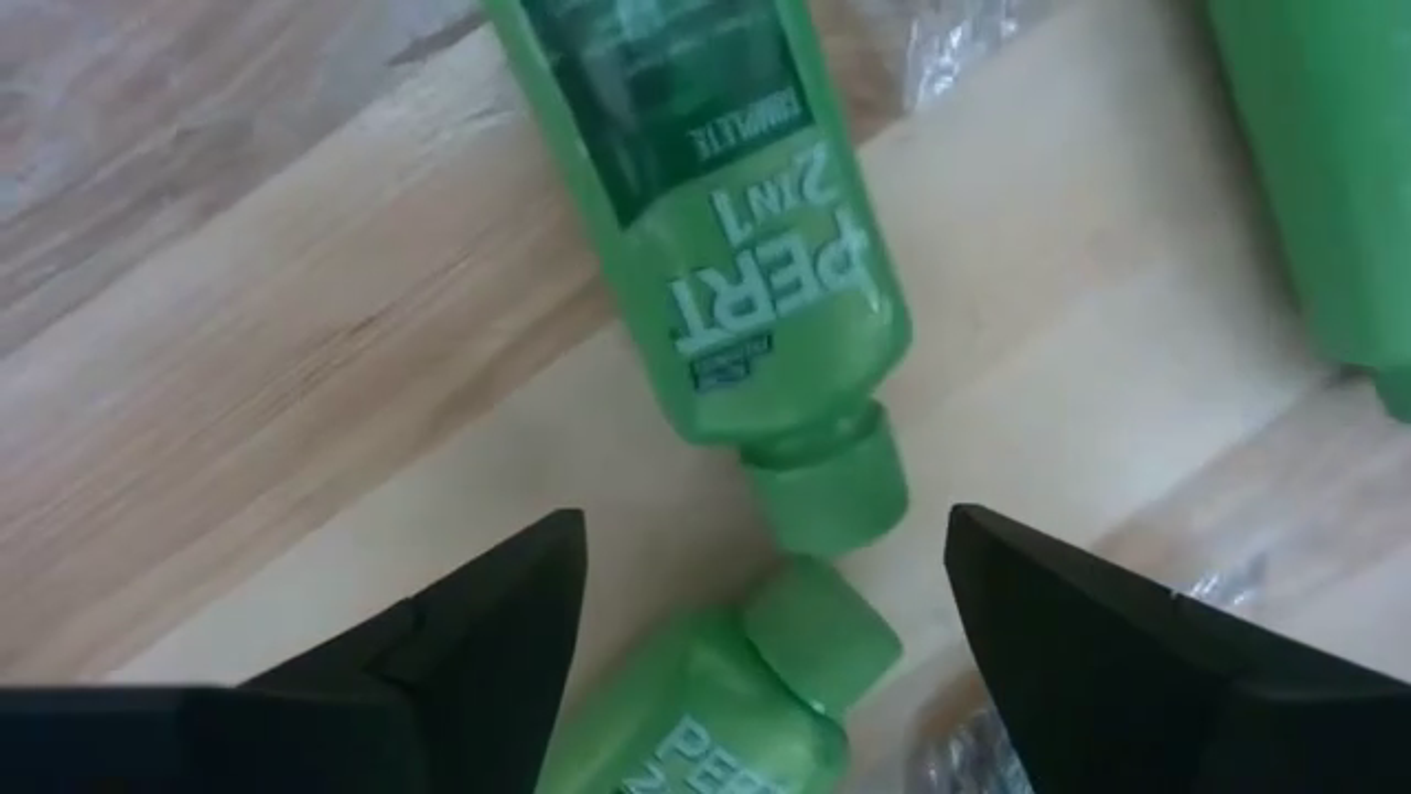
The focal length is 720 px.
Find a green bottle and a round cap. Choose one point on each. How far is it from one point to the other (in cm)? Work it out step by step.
Green bottle: pixel (677, 89), depth ≈ 8.0 cm
Round cap: pixel (825, 640), depth ≈ 10.8 cm
Gap across the image ≈ 7.4 cm
Depth gap = 10.8 - 8.0 = 2.8 cm
Distance = √(gap across the image² + depth gap²) = √(7.4² + 2.8²) = 7.9 cm
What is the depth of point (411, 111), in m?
0.099
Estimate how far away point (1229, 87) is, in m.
0.118
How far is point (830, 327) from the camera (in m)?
0.090
